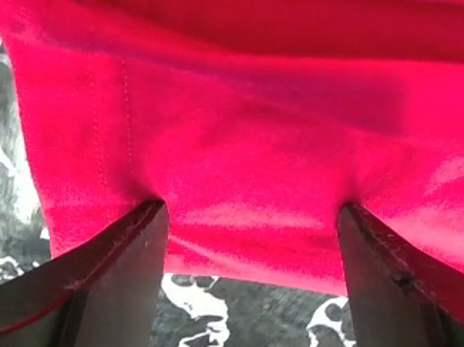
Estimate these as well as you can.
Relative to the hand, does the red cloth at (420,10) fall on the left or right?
right
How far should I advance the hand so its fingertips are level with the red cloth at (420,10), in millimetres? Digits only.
7
